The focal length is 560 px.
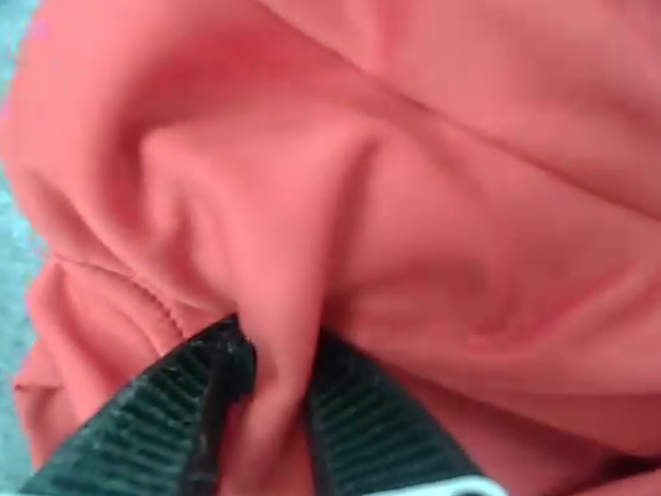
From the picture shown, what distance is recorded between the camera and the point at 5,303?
12.1 centimetres

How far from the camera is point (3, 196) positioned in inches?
4.39

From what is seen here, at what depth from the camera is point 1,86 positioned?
103 millimetres

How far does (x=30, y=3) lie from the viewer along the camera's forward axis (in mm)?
97

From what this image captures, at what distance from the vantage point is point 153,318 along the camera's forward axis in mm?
112

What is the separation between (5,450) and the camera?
5.39 inches

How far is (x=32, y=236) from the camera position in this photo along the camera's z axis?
0.114 meters
